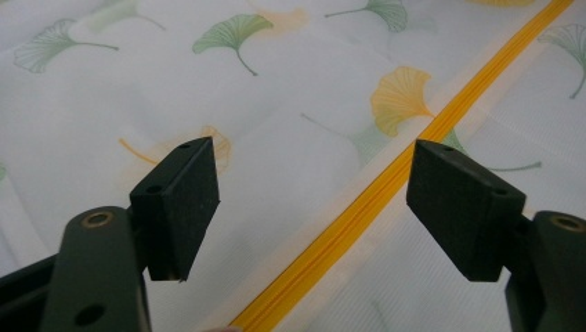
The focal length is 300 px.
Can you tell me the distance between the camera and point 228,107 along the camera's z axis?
172 mm

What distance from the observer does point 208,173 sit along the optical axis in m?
0.096

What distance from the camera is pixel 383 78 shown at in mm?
184

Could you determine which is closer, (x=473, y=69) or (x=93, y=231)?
(x=93, y=231)

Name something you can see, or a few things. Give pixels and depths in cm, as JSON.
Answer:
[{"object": "ribbed orange zipper", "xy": [387, 187], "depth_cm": 14.6}]

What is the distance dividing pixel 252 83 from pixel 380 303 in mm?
136

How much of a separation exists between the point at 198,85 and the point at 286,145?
7.0cm

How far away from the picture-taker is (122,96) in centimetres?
17.7

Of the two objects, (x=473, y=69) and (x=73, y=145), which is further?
(x=473, y=69)

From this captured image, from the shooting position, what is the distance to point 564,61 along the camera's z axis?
0.192 meters

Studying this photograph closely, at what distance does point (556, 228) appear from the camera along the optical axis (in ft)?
0.215

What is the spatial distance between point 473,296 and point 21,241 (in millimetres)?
194

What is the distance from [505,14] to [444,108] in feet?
0.368

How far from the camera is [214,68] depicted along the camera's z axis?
0.620 feet

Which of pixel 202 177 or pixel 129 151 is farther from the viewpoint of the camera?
pixel 129 151

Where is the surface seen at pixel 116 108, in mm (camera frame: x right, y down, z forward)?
(-102, -33, 172)

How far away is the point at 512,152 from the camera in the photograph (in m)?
0.156

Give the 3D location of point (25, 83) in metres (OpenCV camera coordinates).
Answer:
(-0.163, -0.050, 0.181)
